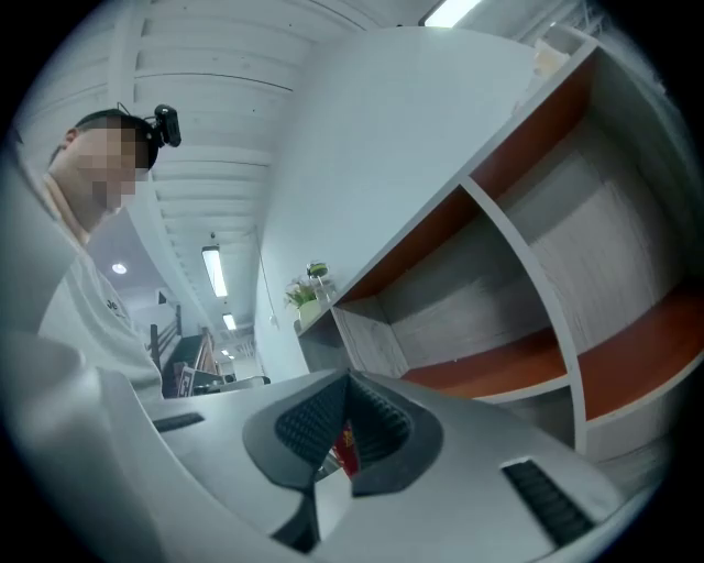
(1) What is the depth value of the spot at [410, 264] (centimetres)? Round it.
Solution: Roughly 32 centimetres.
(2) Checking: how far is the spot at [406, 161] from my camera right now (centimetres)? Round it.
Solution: Approximately 31 centimetres.
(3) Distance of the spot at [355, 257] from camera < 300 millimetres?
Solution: no
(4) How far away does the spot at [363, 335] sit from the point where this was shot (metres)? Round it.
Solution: The camera is 0.34 metres from the spot at [363, 335].
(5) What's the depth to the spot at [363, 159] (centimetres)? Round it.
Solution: It's about 40 centimetres away.
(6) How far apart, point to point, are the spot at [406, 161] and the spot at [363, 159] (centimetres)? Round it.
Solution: Roughly 15 centimetres.
